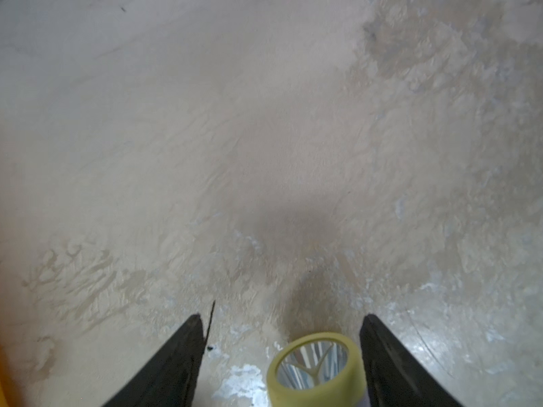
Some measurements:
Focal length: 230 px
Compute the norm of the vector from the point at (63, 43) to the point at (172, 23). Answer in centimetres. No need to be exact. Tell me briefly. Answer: I get 9 centimeters.
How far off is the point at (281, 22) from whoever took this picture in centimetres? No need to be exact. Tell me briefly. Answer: That's 15 centimeters.
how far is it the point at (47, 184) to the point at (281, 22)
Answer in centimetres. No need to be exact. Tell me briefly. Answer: My estimate is 20 centimeters.
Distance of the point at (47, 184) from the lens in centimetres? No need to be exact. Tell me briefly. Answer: Somewhere near 18 centimeters.
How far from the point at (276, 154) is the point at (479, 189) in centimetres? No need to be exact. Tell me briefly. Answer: roughly 12 centimeters
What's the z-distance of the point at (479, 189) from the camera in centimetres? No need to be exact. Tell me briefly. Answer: It's roughly 12 centimeters from the lens.
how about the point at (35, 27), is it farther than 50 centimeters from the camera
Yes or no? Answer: No
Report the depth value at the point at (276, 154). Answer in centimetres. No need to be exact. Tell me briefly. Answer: Approximately 14 centimeters.
